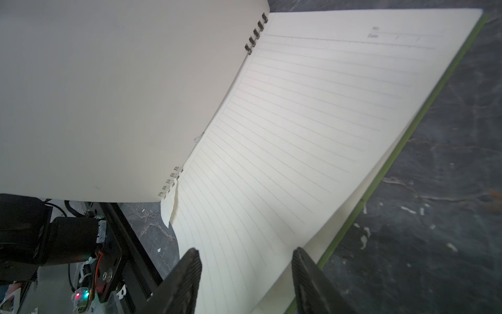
<question>Along the horizontal axis, is the cream notebook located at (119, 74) to the left of the gripper?</question>
<answer>Yes</answer>
<question>In the camera frame, which vertical direction should the end effector take to avoid the cream notebook: down or up?</question>
<answer>Down</answer>
<question>Centring the cream top page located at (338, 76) horizontally in the frame: does it need to travel right or left?</question>
<answer>Left</answer>
<question>For the gripper to back away from the cream top page, is the correct image-space direction up or down?</question>
<answer>Down</answer>
